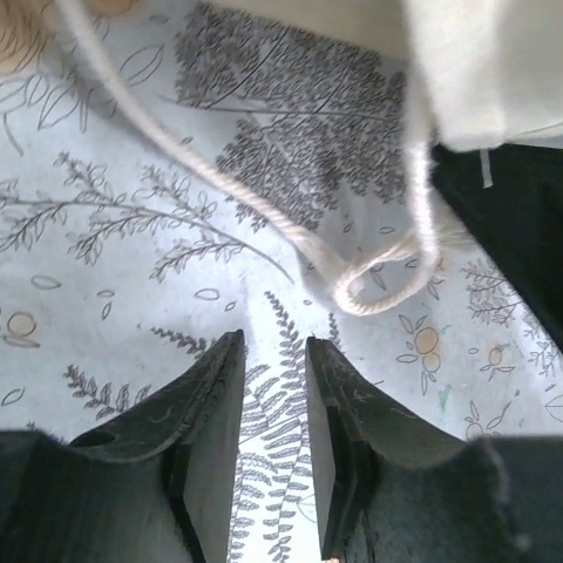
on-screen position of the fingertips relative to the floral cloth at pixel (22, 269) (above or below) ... Below.
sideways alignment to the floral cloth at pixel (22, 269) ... Left by 3 inches.
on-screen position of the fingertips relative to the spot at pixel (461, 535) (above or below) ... Above.
